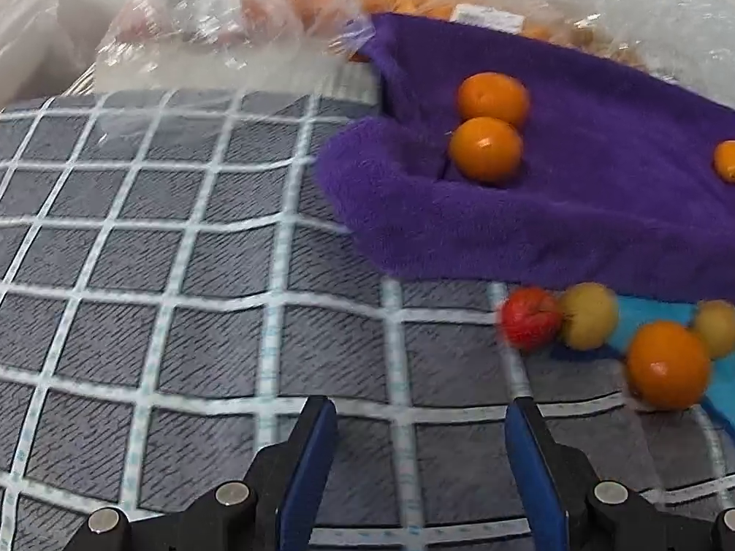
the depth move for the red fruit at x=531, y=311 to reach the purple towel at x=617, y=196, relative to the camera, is farther
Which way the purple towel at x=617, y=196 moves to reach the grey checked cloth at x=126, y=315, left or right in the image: left.
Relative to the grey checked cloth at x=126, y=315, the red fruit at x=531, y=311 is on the right in the image.
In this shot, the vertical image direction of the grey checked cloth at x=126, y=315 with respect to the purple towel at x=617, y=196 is down.
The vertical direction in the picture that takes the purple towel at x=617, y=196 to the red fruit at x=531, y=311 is down.
